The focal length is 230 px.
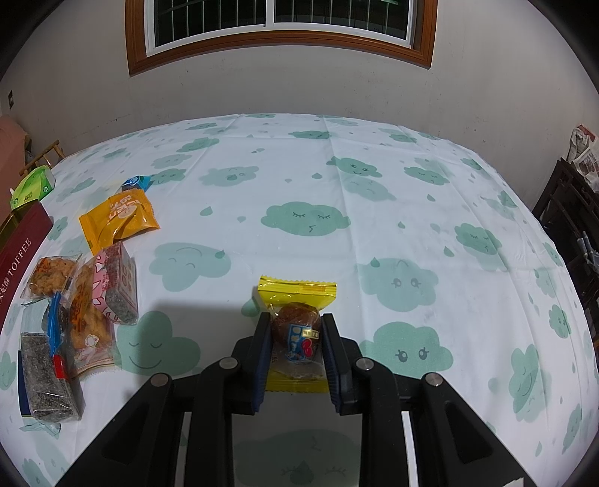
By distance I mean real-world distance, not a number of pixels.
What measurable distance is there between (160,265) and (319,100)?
3.534 ft

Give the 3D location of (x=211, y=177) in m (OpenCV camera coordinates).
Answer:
(-0.094, -0.092, 0.237)

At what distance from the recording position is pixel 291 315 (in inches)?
4.25

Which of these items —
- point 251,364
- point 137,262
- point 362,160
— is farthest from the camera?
point 362,160

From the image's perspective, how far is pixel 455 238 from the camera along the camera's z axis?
185 mm

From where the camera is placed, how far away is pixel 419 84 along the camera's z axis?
29.51 inches

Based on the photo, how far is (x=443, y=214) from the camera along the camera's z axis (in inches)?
8.22

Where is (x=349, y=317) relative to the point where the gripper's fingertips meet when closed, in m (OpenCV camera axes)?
(0.032, -0.001, 0.005)

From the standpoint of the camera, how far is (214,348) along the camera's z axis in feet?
0.391

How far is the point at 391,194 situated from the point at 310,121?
0.260m

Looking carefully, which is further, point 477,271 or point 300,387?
point 477,271

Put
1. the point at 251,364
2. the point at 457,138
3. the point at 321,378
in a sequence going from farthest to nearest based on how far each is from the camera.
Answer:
the point at 457,138, the point at 321,378, the point at 251,364

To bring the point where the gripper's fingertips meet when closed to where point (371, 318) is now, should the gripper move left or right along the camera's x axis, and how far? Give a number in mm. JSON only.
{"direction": "right", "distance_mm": 46}

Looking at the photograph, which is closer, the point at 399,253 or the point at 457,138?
the point at 399,253

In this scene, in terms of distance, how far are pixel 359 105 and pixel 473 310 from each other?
109.9cm

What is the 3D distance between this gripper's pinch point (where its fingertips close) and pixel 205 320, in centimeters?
5.6

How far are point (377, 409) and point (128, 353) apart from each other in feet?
0.467

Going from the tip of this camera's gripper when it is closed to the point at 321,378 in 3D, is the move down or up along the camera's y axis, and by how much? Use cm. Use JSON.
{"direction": "down", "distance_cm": 2.1}

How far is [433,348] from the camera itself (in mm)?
119

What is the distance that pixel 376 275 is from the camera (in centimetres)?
15.5

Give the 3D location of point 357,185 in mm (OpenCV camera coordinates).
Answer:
(66, -78, 230)

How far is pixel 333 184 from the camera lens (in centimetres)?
22.9

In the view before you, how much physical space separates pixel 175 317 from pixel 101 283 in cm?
5.5

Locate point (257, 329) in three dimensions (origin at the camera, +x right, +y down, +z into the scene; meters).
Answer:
(-0.016, 0.030, 0.095)

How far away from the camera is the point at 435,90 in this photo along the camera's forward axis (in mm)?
751

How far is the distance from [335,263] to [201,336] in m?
0.102

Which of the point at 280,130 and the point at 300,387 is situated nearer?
the point at 300,387
